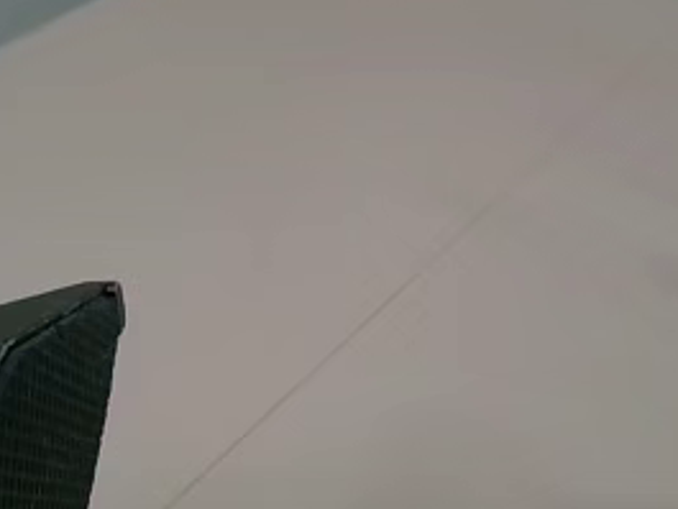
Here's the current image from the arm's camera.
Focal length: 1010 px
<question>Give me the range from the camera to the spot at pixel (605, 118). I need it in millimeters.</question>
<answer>It's 458 mm away.</answer>
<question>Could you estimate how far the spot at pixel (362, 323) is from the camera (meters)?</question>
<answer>Approximately 0.376 m.</answer>
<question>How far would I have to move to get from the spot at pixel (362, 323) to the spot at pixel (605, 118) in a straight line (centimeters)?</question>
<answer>It's about 16.5 cm.</answer>
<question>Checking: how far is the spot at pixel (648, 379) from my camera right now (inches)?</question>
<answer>I'd say 12.9 in.</answer>
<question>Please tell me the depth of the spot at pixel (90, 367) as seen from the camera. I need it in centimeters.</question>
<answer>Maybe 9.5 cm.</answer>
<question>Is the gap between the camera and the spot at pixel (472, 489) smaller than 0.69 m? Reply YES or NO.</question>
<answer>YES</answer>
